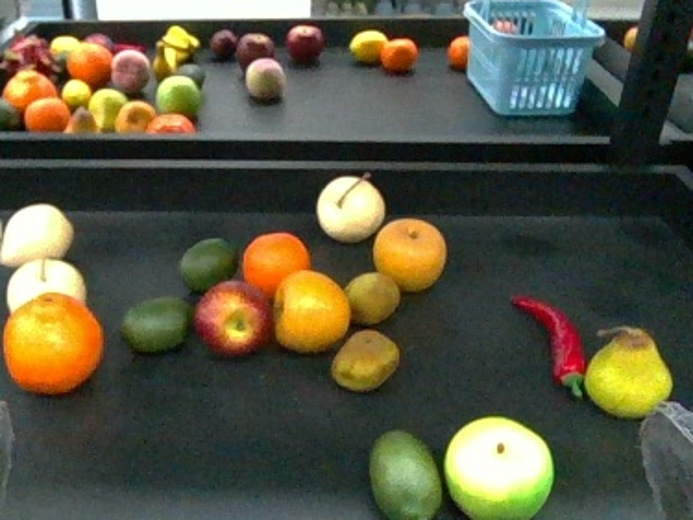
Locate the red chili pepper with one point. Don't guess: give "None" if it isn't shown.
Answer:
(568,352)
what is distance of the spot at (359,265) to the camera
Answer:
38.1 in
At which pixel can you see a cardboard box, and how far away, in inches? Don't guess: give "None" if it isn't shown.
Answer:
None
What's the distance to the spot at (322,363) from the camera position?
Answer:
30.5 in
How far from the camera would you say the yellow pear @ (629,374) is? Don't guess: give "None" if it isn't shown.
Answer:
28.2 in
How far away does the green apple @ (499,472) sit from the point where this was shot? Don't guess: give "None" if it isn't shown.
Answer:
23.2 in
